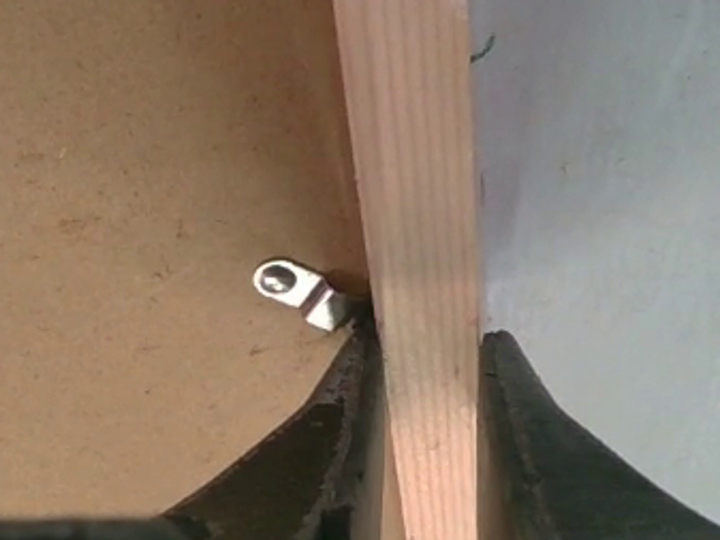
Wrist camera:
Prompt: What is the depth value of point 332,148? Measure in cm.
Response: 12.9 cm

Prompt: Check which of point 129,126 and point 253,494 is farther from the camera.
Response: Point 129,126

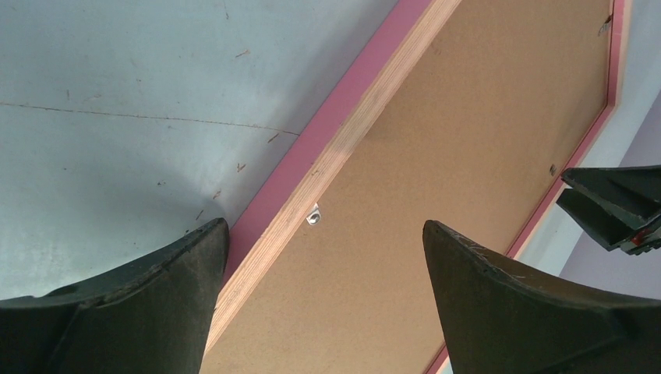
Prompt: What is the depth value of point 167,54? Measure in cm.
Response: 11.2 cm

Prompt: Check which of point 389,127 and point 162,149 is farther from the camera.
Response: Point 389,127

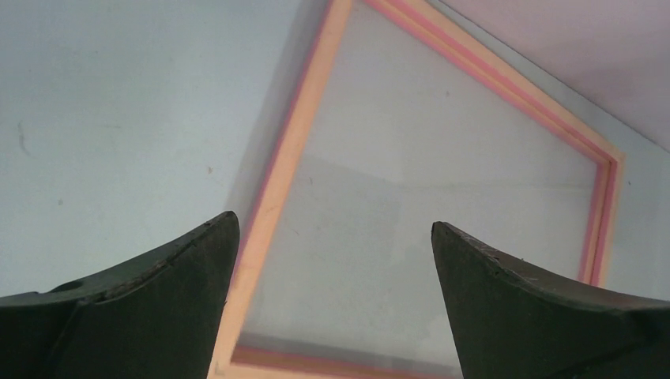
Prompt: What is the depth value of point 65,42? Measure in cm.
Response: 20.0 cm

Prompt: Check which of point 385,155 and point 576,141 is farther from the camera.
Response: Point 576,141

